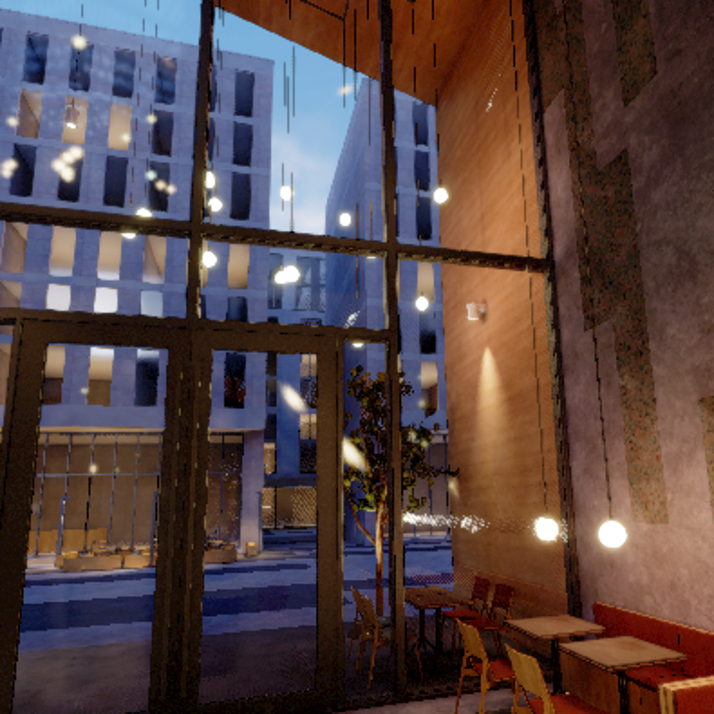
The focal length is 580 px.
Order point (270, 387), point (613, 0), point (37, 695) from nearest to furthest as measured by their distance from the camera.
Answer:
point (613, 0)
point (37, 695)
point (270, 387)

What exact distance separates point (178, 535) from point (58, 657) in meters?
4.17

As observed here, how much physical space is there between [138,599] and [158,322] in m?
12.2

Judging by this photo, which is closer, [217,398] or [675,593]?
[675,593]

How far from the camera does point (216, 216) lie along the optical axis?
3167 cm

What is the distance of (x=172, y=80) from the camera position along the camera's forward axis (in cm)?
3513

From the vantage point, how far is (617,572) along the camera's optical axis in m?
5.25

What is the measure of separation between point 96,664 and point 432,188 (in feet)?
103

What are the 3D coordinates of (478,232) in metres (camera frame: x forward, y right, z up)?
(9.20, 1.98, 1.98)

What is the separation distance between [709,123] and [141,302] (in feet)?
95.5

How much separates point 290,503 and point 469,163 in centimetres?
5402

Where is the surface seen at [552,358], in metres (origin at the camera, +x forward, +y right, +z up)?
(6.58, 2.31, -0.03)

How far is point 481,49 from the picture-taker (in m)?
9.41

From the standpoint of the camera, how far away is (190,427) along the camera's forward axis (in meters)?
5.60

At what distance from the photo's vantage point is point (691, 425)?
4419 mm

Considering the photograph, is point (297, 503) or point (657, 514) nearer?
point (657, 514)

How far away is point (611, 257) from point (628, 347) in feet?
3.21

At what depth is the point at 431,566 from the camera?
63.7 ft

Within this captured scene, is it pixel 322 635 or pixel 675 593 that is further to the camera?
pixel 322 635

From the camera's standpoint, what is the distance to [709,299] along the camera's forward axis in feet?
14.2

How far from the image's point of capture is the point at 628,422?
5222 millimetres

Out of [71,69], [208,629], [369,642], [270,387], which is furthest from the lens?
[270,387]

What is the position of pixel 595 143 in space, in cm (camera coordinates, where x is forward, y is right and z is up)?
(603, 257, 227)
